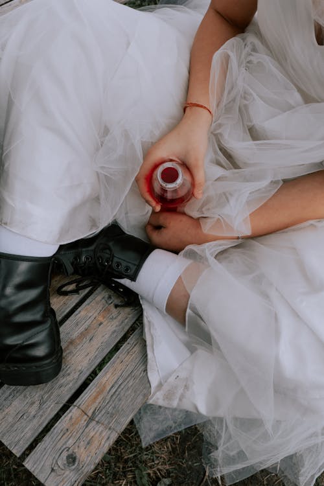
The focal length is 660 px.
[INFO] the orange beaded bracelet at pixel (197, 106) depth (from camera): 126.6 centimeters
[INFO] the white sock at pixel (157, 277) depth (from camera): 133.4 centimeters
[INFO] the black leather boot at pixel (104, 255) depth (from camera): 137.9 centimeters
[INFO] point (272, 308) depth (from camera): 121.4 centimeters
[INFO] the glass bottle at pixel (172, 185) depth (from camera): 118.8 centimeters
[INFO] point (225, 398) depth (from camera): 129.4 centimeters
